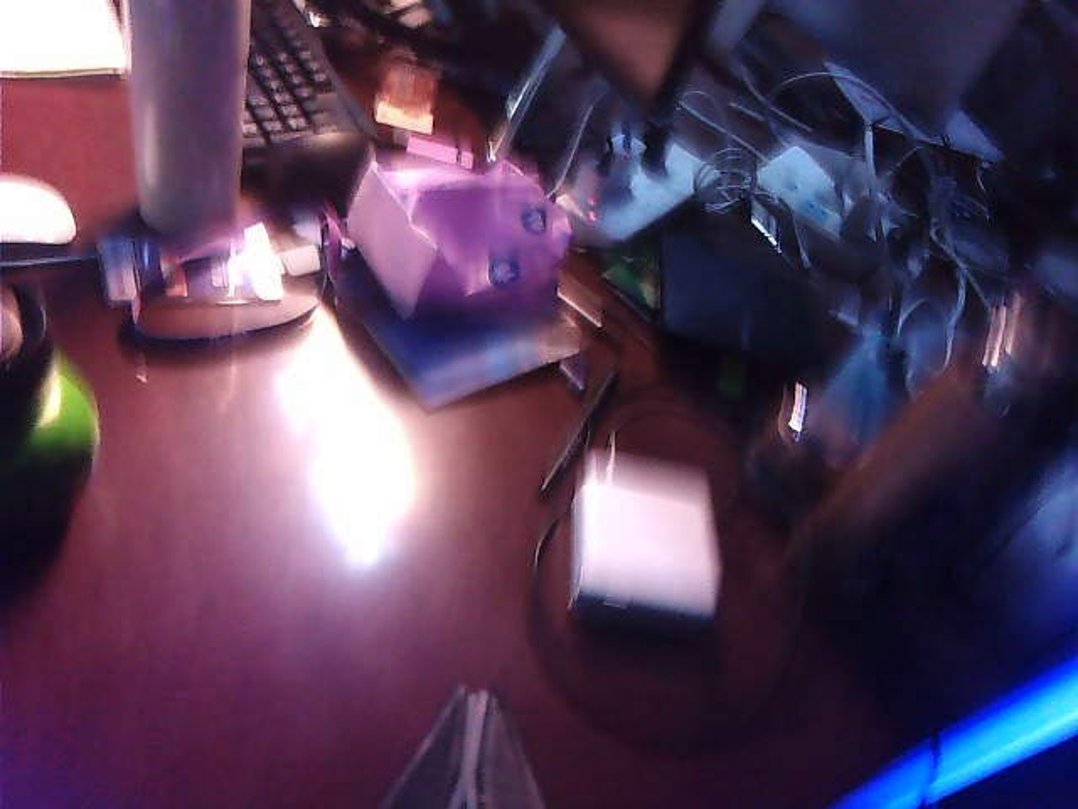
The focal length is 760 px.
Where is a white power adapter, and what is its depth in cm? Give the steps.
Location: (645, 540)
Endpoints: (572, 540), (715, 543)
Apparent span = sqrt((715 - 572)**2 + (543 - 540)**2) = 143 px
Real span ~ 8.6 cm
Distance from the camera = focal length * real span / apparent span = 760 * 8.6 / 143 = 45.7 cm
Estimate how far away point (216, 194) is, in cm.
52.5
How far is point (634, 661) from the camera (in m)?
0.41
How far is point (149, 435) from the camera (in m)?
0.42
